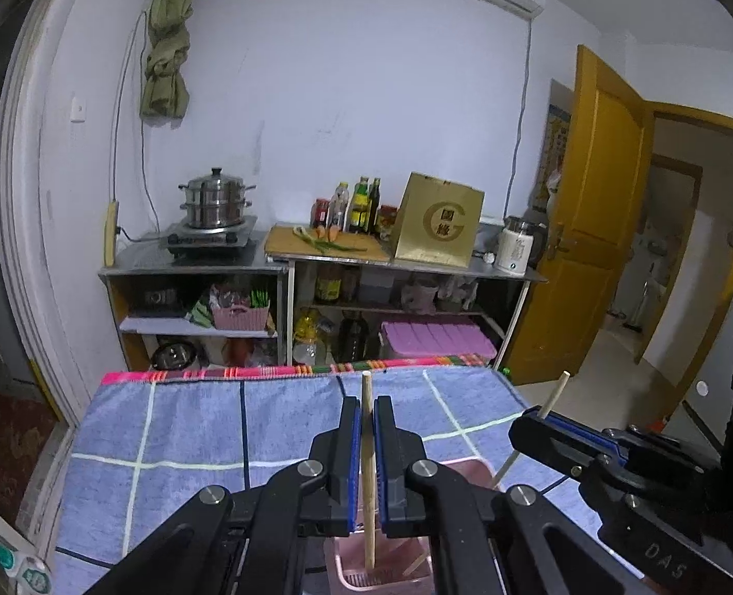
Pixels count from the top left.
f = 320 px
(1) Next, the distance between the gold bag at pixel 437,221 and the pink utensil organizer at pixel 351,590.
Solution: The pink utensil organizer at pixel 351,590 lies at a distance from the gold bag at pixel 437,221 of about 1092 mm.
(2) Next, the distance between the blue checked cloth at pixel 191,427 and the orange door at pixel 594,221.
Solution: The orange door at pixel 594,221 lies at a distance from the blue checked cloth at pixel 191,427 of about 1818 mm.
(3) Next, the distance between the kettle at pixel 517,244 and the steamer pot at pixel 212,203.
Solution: The steamer pot at pixel 212,203 lies at a distance from the kettle at pixel 517,244 of about 1198 mm.
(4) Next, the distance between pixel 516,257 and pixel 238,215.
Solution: Pixel 238,215 lies at a distance from pixel 516,257 of about 1130 mm.
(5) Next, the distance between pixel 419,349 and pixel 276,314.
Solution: Pixel 276,314 lies at a distance from pixel 419,349 of about 625 mm.
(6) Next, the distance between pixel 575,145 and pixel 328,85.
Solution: Pixel 328,85 lies at a distance from pixel 575,145 of about 1153 mm.
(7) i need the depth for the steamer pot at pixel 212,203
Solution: Relative to the camera, the steamer pot at pixel 212,203 sits at a depth of 1029 mm.
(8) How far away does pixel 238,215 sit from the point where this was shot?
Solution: Pixel 238,215 has a depth from the camera of 1129 mm.
